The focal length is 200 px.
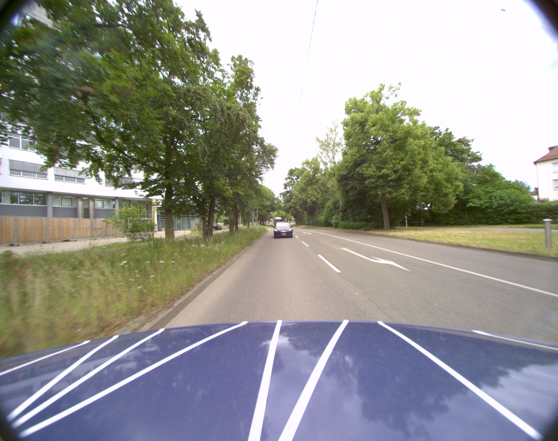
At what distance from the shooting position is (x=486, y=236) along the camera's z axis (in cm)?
1279

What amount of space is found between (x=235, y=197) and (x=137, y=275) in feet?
20.9

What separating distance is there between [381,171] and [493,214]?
1484cm

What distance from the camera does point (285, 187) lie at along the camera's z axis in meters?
53.6

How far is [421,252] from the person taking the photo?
959cm

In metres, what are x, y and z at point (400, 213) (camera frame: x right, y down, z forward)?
(12.39, -0.99, 20.14)

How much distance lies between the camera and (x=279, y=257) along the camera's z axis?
9198 mm

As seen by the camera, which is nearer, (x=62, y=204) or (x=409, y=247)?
(x=409, y=247)

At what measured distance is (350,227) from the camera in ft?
80.6

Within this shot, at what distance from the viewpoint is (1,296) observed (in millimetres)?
3633

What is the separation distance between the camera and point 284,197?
53.6m

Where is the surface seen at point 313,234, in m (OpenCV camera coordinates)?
(3.95, 1.42, 23.02)

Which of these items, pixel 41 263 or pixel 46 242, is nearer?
pixel 41 263

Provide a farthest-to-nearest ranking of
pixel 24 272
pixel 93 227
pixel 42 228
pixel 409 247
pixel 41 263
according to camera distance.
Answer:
pixel 93 227 > pixel 42 228 > pixel 409 247 > pixel 41 263 > pixel 24 272

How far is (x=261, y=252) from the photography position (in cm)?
1086

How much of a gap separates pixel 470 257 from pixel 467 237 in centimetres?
671

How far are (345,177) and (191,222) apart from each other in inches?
1634

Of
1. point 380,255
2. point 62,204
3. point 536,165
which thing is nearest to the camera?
point 380,255

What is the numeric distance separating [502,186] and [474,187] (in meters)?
2.30

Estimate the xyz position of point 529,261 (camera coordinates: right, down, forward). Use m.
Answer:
(8.69, 1.34, 6.84)

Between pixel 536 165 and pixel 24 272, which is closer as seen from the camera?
pixel 24 272

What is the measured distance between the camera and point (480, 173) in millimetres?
24187

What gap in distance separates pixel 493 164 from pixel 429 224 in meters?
9.63
